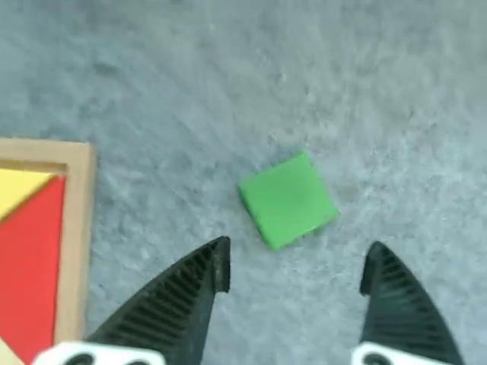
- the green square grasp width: 36 millimeters
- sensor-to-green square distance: 158 millimeters
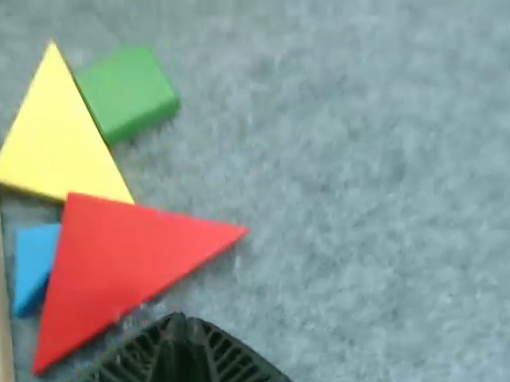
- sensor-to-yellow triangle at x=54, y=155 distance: 185 millimeters
